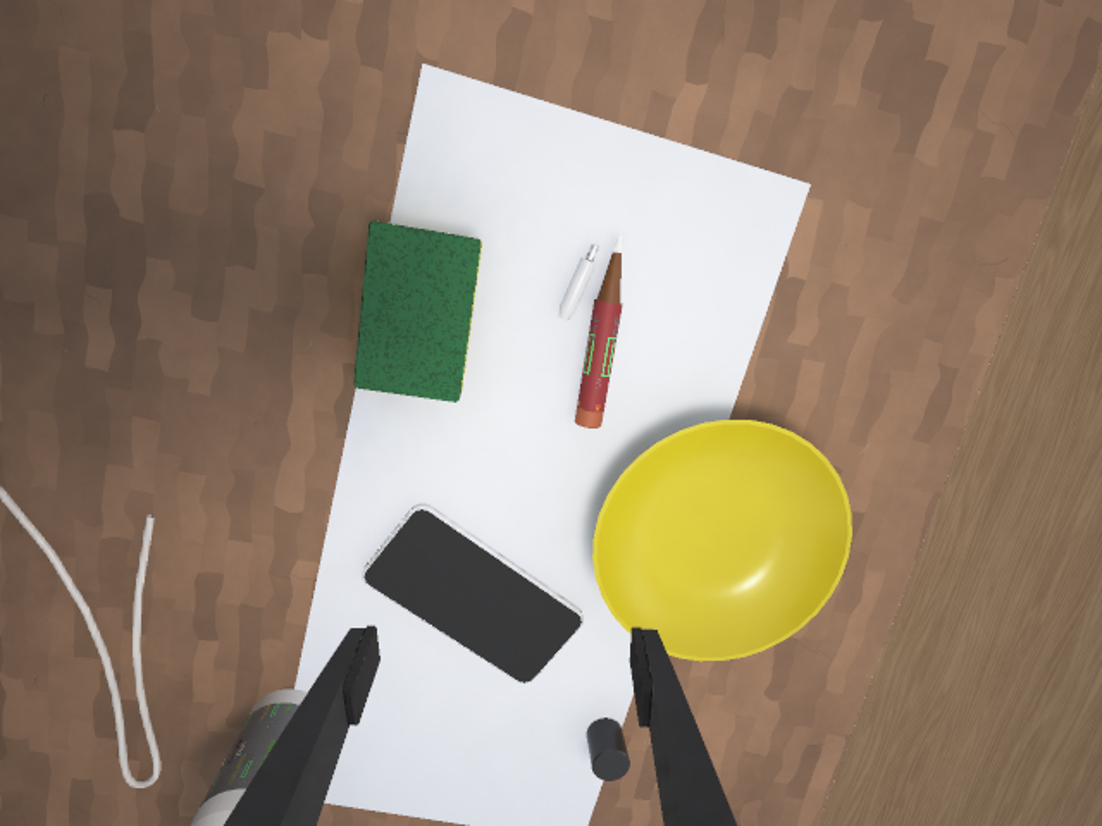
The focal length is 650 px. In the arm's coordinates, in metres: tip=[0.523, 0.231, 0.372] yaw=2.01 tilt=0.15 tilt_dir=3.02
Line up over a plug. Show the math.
Plug: pixel (577, 284)
Going straight down, the gripper lands at: (502, 363)
Gap right in the picture ≈ 0.049 m
Gap up in the picture ≈ 0.052 m
Picture right, in the arm's axes = (cos(yaw), sin(yaw)) = (cos(2.01), sin(2.01)) = (-0.425, 0.905)
Picture up, in the arm's axes = (-sin(yaw), cos(yaw)) = (-0.905, -0.425)
Move = gap right · picture right + gap up · picture up = 0.049 · (-0.425, 0.905) + 0.052 · (-0.905, -0.425) = (-0.068, 0.022) m
Target = tip + move = (0.523, 0.231) + (-0.068, 0.022) = (0.455, 0.253) m
Distance to move = √((-0.068)² + 0.022²) = 0.071 m
Lined up before the move (within 0.02 m)? 0.071 ≥ 0.02, so no
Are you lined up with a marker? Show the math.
Marker: pixel (601, 345)
Going straight down, the gripper lands at: (502, 363)
Gap right in the picture ≈ 0.064 m
Gap up in the picture ≈ 0.015 m
Picture right, in the arm's axes = (cos(yaw), sin(yaw)) = (cos(2.01), sin(2.01)) = (-0.425, 0.905)
Picture up, in the arm's axes = (-sin(yaw), cos(yaw)) = (-0.905, -0.425)
Move = gap right · picture right + gap up · picture up = 0.064 · (-0.425, 0.905) + 0.015 · (-0.905, -0.425) = (-0.041, 0.052) m
Target = tip + move = (0.523, 0.231) + (-0.041, 0.052) = (0.482, 0.283) m
Distance to move = √((-0.041)² + 0.052²) = 0.066 m
Lined up (within 0.02 m)? 0.066 ≥ 0.02, so no
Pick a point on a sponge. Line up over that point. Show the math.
Sponge: pixel (415, 312)
Going straight down, the gripper lands at: (502, 363)
Gap right in the picture ≈ -0.052 m
Gap up in the picture ≈ 0.038 m
Picture right, in the arm's axes = (cos(yaw), sin(yaw)) = (cos(2.01), sin(2.01)) = (-0.425, 0.905)
Picture up, in the arm's axes = (-sin(yaw), cos(yaw)) = (-0.905, -0.425)
Move = gap right · picture right + gap up · picture up = -0.052 · (-0.425, 0.905) + 0.038 · (-0.905, -0.425) = (-0.012, -0.063) m
Target = tip + move = (0.523, 0.231) + (-0.012, -0.063) = (0.511, 0.168) m
Distance to move = √((-0.012)² + (-0.063)²) = 0.064 m
Lined up before the move (within 0.02 m)? 0.064 ≥ 0.02, so no
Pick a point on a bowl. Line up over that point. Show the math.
Bowl: pixel (724, 539)
Going straight down, the gripper lands at: (502, 363)
Gap right in the picture ≈ 0.159 m
Gap up in the picture ≈ -0.132 m
Picture right, in the arm's axes = (cos(yaw), sin(yaw)) = (cos(2.01), sin(2.01)) = (-0.425, 0.905)
Picture up, in the arm's axes = (-sin(yaw), cos(yaw)) = (-0.905, -0.425)
Move = gap right · picture right + gap up · picture up = 0.159 · (-0.425, 0.905) + (-0.132) · (-0.905, -0.425) = (0.052, 0.200) m
Target = tip + move = (0.523, 0.231) + (0.052, 0.200) = (0.575, 0.431) m
Distance to move = √(0.052² + 0.200²) = 0.207 m
Lined up before the move (within 0.02 m)? 0.207 ≥ 0.02, so no
